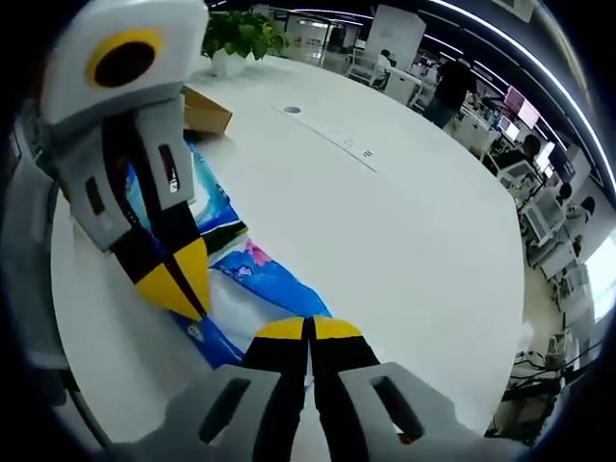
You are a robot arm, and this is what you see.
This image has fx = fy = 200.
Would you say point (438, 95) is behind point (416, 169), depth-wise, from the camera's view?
Yep
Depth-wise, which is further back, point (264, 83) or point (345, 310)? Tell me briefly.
Point (264, 83) is further.
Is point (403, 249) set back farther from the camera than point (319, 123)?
Nope
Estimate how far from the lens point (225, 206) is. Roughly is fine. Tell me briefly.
It's 0.19 meters away.
